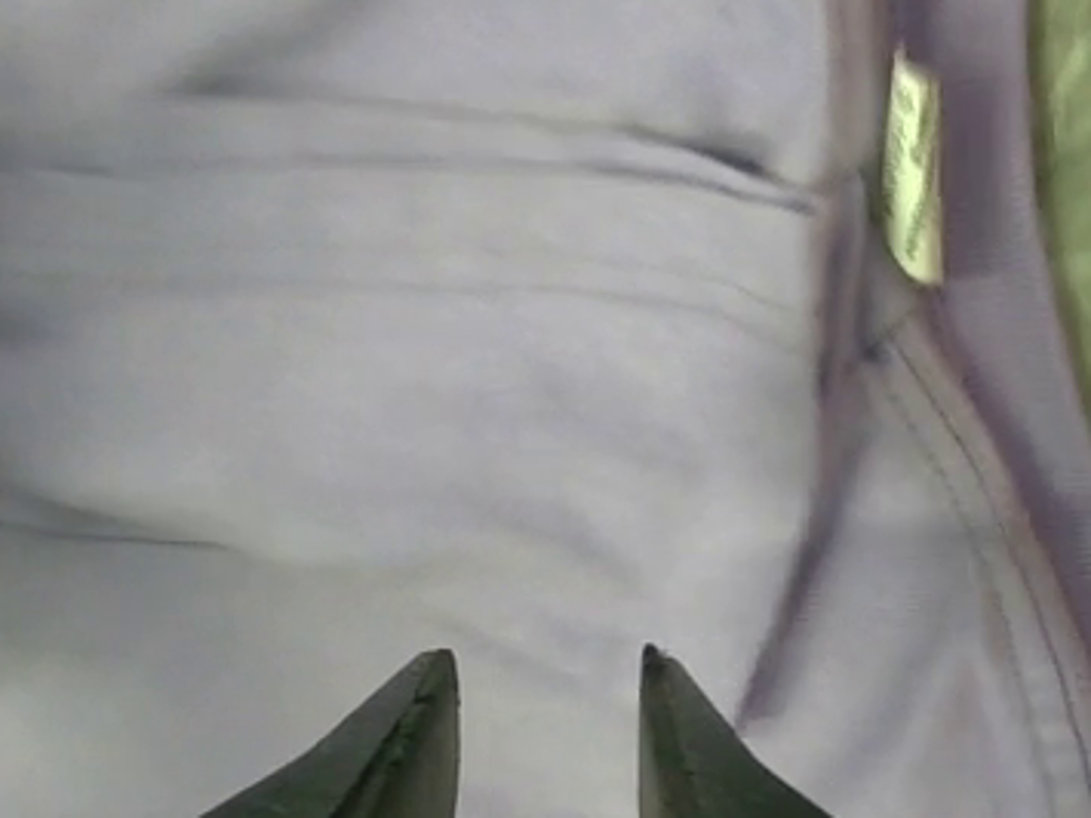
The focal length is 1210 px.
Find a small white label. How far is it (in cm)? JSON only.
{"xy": [914, 216], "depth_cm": 17.2}
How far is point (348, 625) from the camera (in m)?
0.244
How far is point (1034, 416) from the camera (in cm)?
17.3
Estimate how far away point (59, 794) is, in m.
0.305
